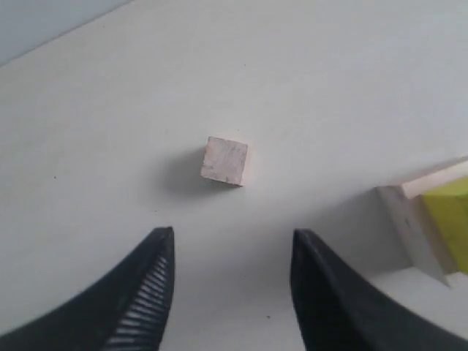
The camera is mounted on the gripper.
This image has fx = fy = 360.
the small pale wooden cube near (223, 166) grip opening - 0.037 m
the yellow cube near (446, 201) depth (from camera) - 0.223 m
